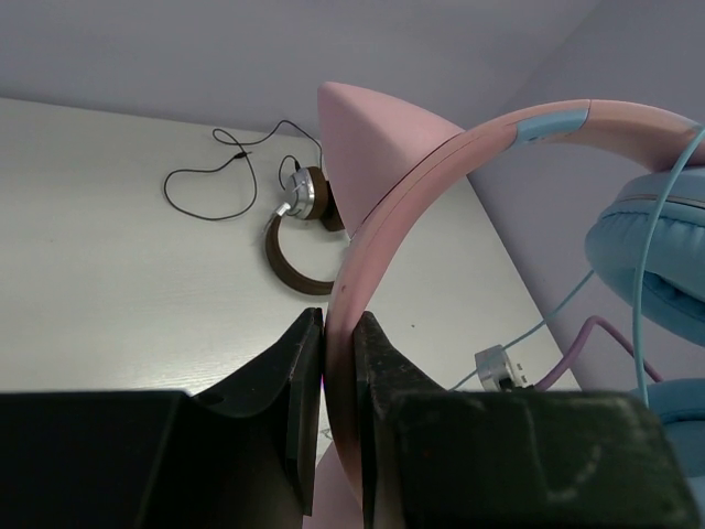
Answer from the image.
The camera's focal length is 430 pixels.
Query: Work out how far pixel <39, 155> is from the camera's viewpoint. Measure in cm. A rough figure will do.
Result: 52 cm
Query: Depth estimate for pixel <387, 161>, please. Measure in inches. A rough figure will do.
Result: 5 in
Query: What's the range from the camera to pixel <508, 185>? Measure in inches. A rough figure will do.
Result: 36 in
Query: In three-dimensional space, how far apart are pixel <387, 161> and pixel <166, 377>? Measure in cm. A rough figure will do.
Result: 42 cm
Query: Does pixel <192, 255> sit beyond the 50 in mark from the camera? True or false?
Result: false
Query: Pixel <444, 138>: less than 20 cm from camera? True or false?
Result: true
